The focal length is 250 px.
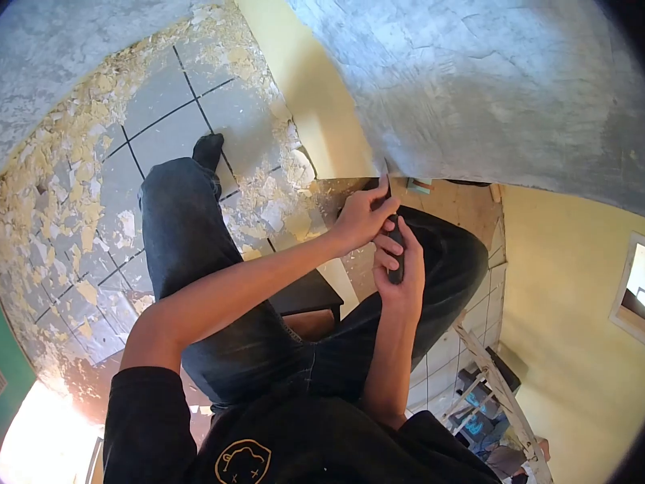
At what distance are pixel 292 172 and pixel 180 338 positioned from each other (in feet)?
2.205

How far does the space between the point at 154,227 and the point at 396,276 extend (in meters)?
0.304

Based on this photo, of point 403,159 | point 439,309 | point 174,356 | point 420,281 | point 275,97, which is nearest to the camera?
point 174,356

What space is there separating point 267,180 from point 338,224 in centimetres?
52.7

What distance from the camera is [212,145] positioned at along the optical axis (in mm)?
680

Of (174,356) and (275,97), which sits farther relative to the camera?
(275,97)

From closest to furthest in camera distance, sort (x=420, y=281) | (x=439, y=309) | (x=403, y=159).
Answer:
(x=420, y=281), (x=403, y=159), (x=439, y=309)

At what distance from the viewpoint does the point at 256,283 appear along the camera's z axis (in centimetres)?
28.8

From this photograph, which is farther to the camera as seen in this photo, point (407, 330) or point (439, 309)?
point (439, 309)

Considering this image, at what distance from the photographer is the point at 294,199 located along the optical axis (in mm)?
827

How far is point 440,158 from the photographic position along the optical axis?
0.282 m

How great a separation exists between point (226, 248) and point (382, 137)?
29.1 cm

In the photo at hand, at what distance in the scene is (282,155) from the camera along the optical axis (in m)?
0.779

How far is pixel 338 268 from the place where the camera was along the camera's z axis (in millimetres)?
907

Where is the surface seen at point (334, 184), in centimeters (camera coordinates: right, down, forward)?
(4.5, -20.0, 85.8)

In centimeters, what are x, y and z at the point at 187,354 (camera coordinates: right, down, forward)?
(-20.7, 17.5, 31.5)

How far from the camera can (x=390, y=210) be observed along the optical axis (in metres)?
0.354

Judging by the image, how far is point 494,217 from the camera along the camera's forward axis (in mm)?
1159

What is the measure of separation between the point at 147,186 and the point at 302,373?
0.385m

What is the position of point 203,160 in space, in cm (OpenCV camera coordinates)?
(-36.5, -25.5, 68.0)

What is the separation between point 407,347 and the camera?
32.9 centimetres

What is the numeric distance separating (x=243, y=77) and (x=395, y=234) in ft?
2.376
